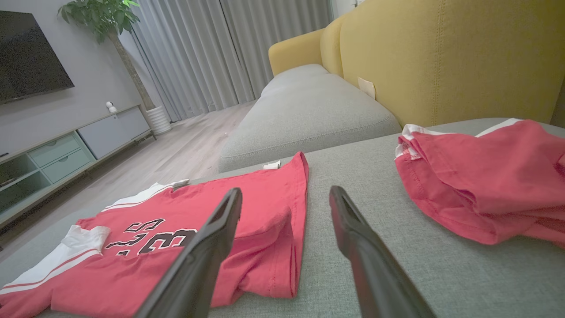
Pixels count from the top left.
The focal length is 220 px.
> Camera distance of point (x=74, y=138)?
1.91 m
> Camera distance of point (x=82, y=70)?
2.47 m
> Camera distance of point (x=318, y=88)?
1.01 m
